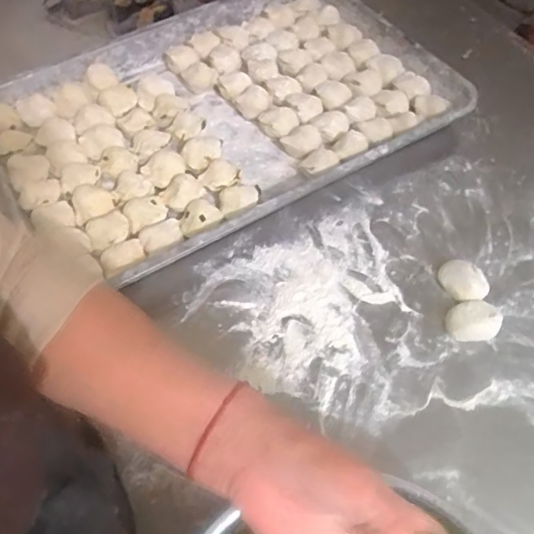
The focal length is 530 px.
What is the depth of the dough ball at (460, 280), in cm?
56.6
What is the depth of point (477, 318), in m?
0.525
